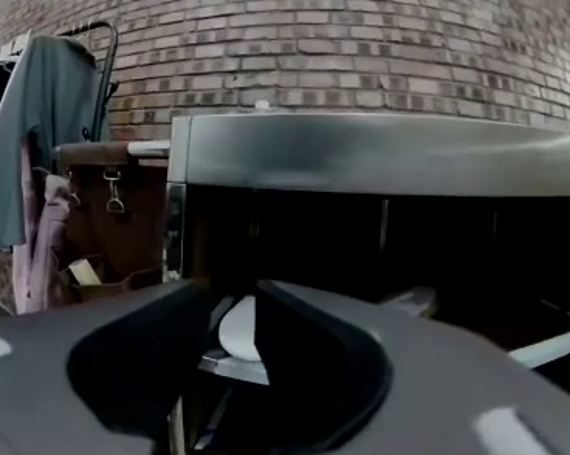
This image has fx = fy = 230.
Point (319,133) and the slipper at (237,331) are 29.7 centimetres apart.
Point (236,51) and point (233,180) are 66.0 centimetres apart.
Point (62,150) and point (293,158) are 35.0 centimetres apart.
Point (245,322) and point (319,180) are 26.3 centimetres apart.
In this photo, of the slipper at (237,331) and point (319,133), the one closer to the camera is point (319,133).
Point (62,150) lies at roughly 24.6 centimetres from the camera.
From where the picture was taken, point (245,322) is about 37.0 centimetres away.
